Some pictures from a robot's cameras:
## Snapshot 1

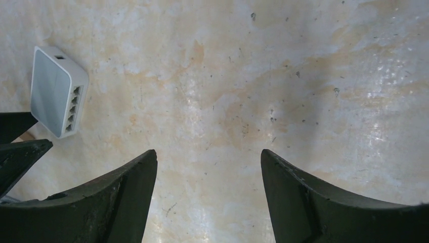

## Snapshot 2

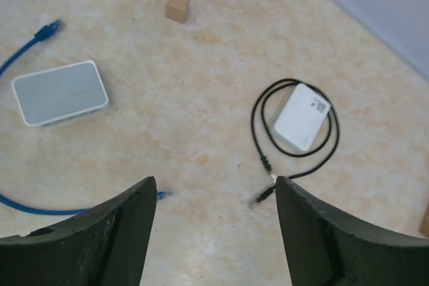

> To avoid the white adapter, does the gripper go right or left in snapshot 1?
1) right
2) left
1
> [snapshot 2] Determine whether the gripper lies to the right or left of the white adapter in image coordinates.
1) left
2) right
1
